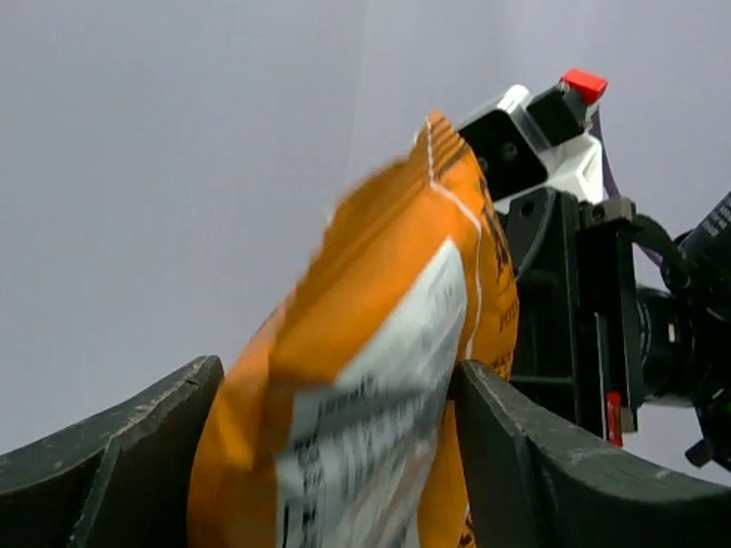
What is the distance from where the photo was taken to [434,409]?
12.9 cm

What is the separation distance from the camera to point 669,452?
2.176 feet

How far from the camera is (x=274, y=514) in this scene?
104 mm

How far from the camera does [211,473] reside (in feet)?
0.352

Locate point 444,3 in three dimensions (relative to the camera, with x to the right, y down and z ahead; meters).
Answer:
(0.089, -0.302, 0.666)

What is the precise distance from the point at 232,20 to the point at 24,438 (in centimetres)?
41.8

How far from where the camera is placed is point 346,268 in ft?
0.360

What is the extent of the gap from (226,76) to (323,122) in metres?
0.176

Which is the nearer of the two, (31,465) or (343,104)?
(31,465)

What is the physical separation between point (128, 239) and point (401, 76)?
15.04 inches

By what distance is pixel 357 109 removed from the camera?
755 millimetres

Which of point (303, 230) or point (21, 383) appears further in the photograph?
point (303, 230)

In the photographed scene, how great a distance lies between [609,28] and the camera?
591 mm

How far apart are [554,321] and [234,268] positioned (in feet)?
1.610

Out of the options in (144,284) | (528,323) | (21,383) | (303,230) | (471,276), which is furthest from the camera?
(303,230)

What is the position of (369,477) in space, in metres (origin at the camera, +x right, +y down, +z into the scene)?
(0.001, 0.042, 0.118)

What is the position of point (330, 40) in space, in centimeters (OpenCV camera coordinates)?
(-4.0, -26.8, 68.5)

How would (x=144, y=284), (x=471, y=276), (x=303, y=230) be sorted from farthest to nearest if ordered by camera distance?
(x=303, y=230) → (x=144, y=284) → (x=471, y=276)

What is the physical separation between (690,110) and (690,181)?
6.9 centimetres

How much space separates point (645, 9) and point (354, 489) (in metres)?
0.608

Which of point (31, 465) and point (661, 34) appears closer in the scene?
point (31, 465)

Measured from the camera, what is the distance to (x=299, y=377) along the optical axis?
0.105 m

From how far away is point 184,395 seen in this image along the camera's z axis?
0.116 metres
